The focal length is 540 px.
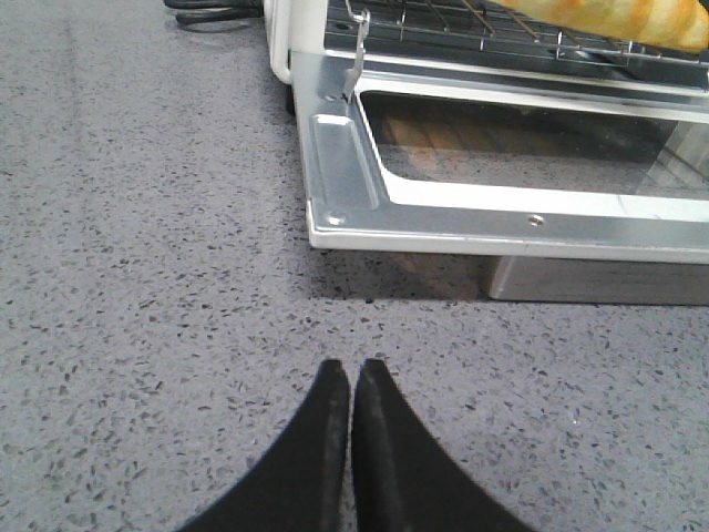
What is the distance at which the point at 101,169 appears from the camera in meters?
0.253

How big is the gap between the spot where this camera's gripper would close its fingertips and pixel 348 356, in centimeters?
6.5

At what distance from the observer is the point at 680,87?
0.351 metres

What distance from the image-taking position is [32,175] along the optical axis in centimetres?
24.1

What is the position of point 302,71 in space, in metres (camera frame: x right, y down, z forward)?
(-0.027, -0.088, 0.280)

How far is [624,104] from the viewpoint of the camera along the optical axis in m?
0.326

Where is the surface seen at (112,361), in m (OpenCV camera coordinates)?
(-0.073, 0.036, 0.166)

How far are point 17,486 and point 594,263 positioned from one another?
7.46 inches

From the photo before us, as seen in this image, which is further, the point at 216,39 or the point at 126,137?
the point at 216,39

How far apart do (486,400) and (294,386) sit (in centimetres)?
6.1

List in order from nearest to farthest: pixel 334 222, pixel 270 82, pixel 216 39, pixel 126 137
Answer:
pixel 334 222 → pixel 126 137 → pixel 270 82 → pixel 216 39

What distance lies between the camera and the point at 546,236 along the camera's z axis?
7.64 inches

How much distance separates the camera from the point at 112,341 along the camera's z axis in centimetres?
17.2

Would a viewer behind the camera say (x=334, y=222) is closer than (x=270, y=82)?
Yes

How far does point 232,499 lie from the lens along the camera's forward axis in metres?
0.066

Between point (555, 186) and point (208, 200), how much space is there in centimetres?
18.4

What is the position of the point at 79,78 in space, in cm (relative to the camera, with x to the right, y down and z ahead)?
(-16.7, -10.0, 33.3)

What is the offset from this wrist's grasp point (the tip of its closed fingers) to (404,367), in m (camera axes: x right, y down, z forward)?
(0.017, 0.008, 0.064)

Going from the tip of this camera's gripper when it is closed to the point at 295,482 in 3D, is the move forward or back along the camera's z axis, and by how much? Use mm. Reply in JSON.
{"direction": "back", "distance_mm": 46}

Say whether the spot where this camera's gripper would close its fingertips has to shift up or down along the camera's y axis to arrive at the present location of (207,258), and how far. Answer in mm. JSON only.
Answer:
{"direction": "up", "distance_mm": 27}

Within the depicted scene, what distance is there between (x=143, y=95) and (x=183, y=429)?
237 mm

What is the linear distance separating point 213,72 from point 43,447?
0.938 feet

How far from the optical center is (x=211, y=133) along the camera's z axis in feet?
0.976

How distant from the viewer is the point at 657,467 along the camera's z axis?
0.163 metres

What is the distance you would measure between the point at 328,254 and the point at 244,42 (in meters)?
0.279

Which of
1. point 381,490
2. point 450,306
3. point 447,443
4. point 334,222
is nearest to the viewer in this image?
point 381,490

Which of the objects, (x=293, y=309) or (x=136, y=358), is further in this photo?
(x=293, y=309)
